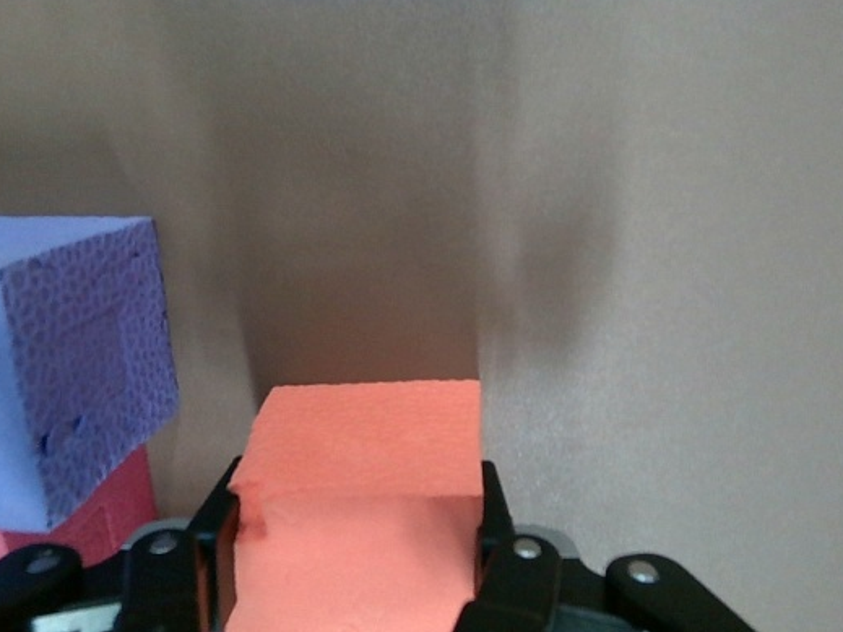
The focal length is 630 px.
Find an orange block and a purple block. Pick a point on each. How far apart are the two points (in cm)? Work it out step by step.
Orange block: at (356, 483), depth ≈ 13.0 cm
Purple block: at (28, 366), depth ≈ 12.5 cm
Gap in the image plane ≈ 7.0 cm
Depth gap = 13.0 - 12.5 = 0.5 cm
Straight-line distance = √(gap in the image plane² + depth gap²) = √(7.0² + 0.5²) = 7.0 cm
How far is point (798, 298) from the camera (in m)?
0.161
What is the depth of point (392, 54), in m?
0.157
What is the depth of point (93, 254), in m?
0.147
